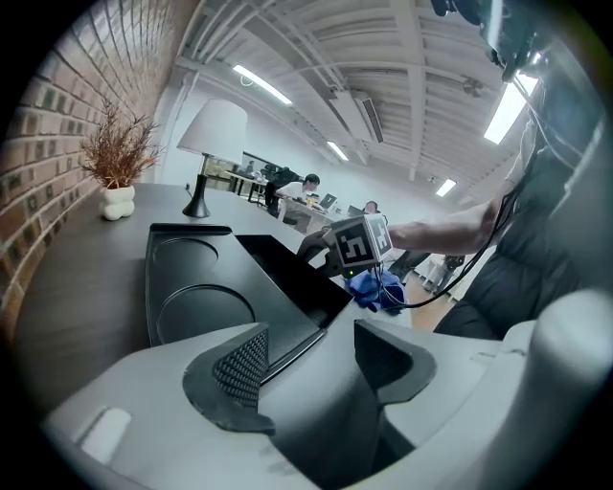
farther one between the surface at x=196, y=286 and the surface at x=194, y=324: the surface at x=196, y=286
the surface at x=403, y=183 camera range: 368.1 centimeters
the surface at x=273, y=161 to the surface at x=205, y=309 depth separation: 354.4 centimeters
